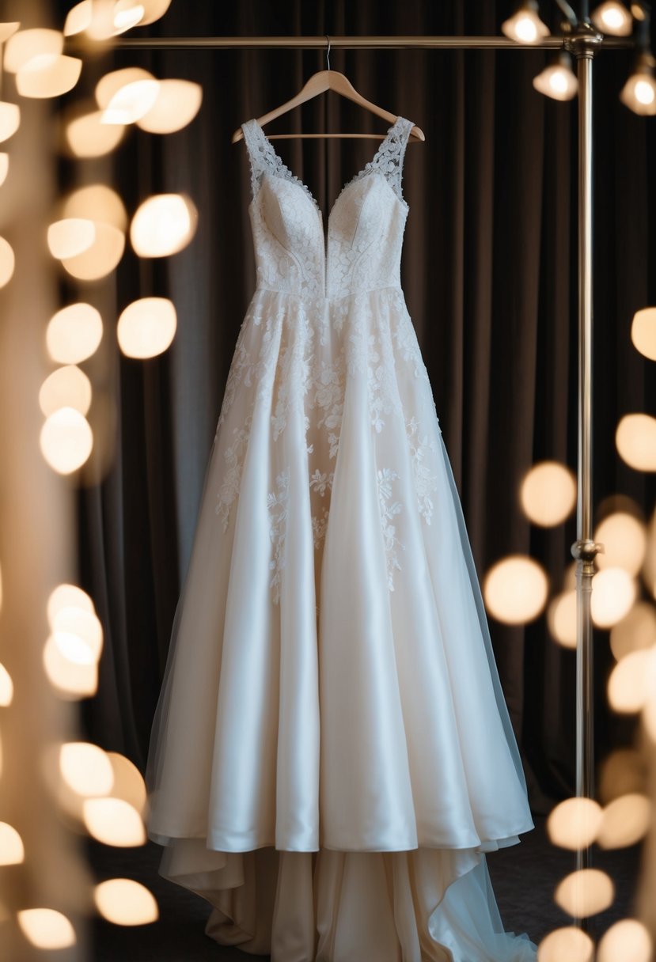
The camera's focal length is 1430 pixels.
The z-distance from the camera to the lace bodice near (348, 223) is 3.29 m.
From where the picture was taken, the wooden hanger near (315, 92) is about 3.35 m away.
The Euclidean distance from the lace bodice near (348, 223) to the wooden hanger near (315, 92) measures 0.33 m.
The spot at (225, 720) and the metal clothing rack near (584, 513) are 0.87 m apart.
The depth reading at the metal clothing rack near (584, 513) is 2.88 m.
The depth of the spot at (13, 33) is 2.23 m.
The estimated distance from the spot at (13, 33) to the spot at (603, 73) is 2.45 m.
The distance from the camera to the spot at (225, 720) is 3.03 m.
